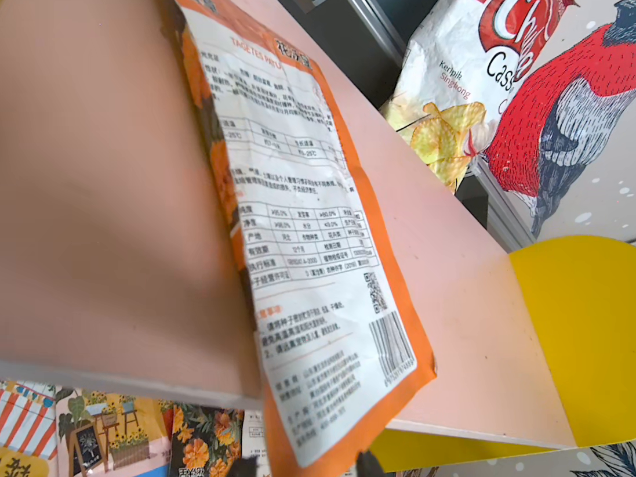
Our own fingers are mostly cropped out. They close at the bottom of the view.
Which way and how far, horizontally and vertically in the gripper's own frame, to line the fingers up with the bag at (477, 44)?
right by 13.6 cm; up by 8.3 cm

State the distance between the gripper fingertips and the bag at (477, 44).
32.5 cm

